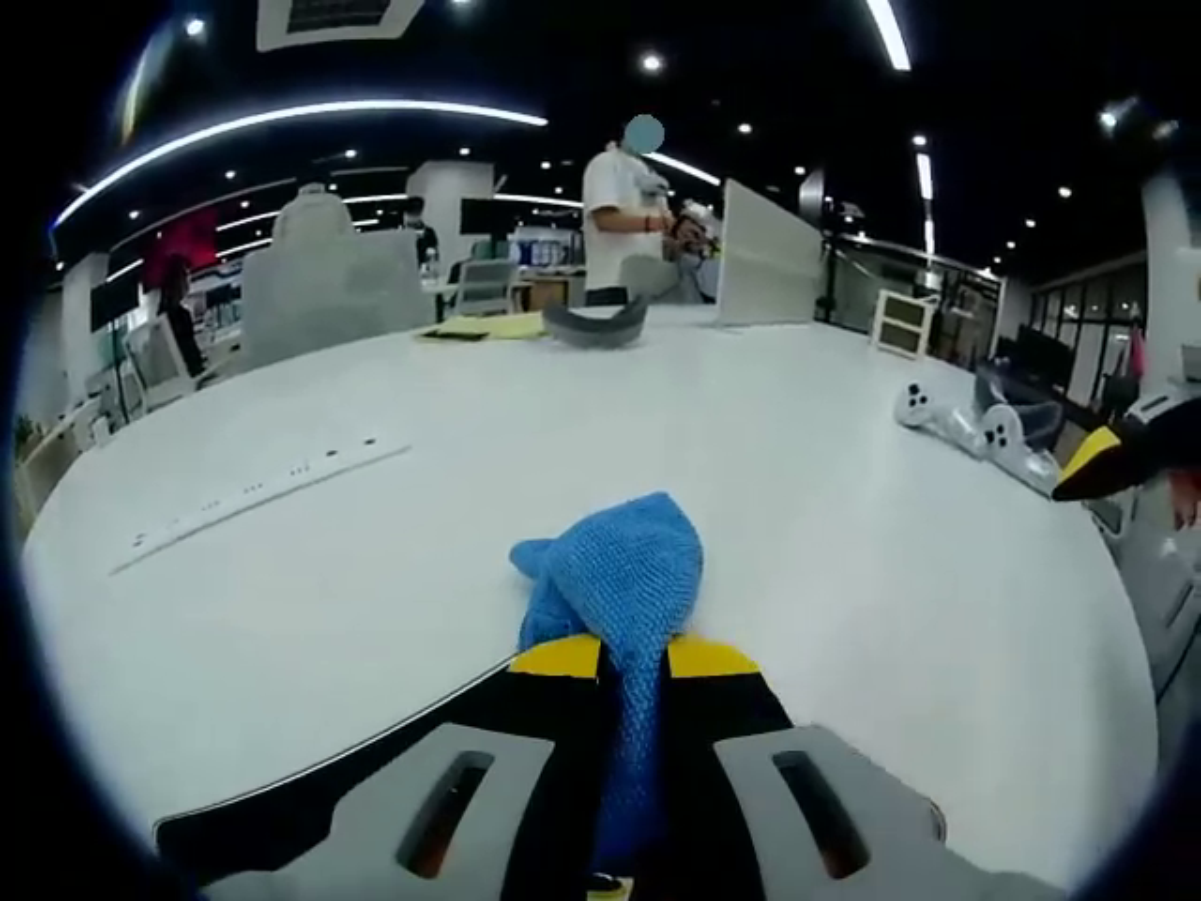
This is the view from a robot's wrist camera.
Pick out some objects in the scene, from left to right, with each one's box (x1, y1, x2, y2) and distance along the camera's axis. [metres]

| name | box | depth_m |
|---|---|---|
| office chair | [242, 231, 435, 368] | 0.595 |
| yellow paper | [418, 312, 544, 340] | 0.723 |
| office chair | [452, 261, 518, 315] | 2.727 |
| black computer monitor | [460, 199, 520, 240] | 3.266 |
| office chair | [471, 238, 510, 261] | 3.408 |
| office chair | [619, 255, 702, 304] | 1.336 |
| white game controller | [893, 381, 987, 458] | 0.359 |

